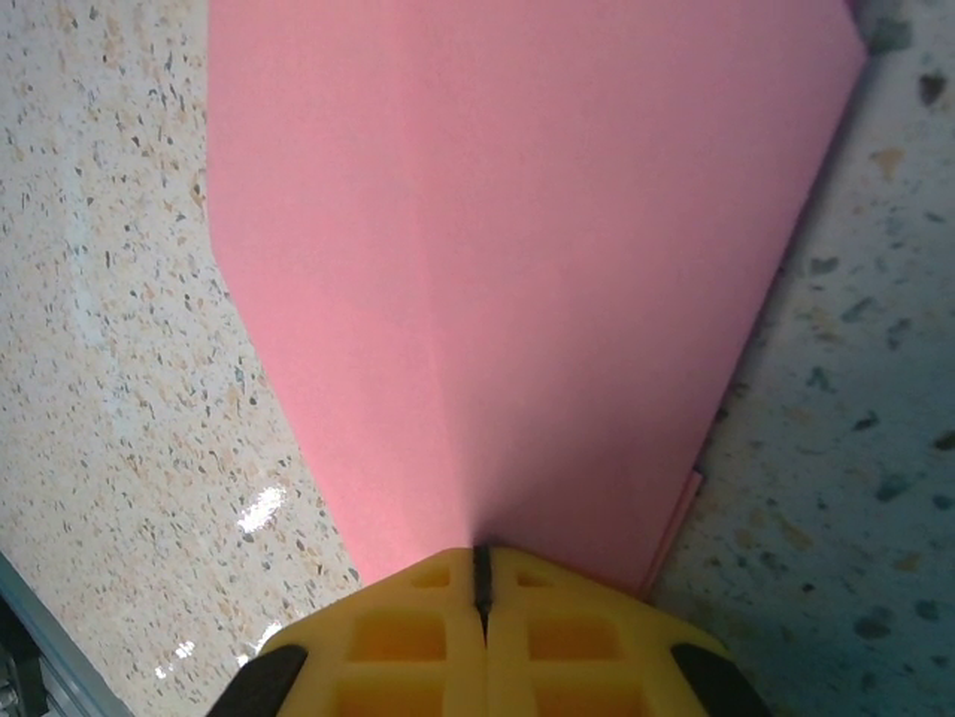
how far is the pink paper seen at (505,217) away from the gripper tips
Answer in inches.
~2.2 inches.
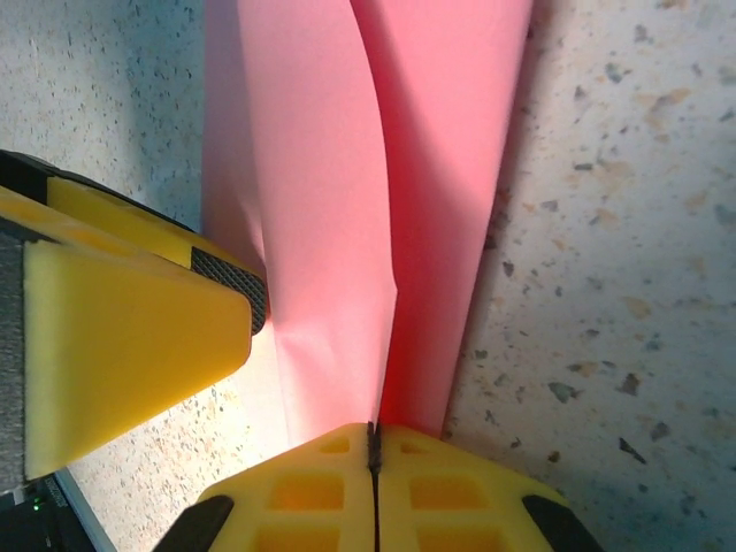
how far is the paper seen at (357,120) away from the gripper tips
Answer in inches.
~2.6 inches.
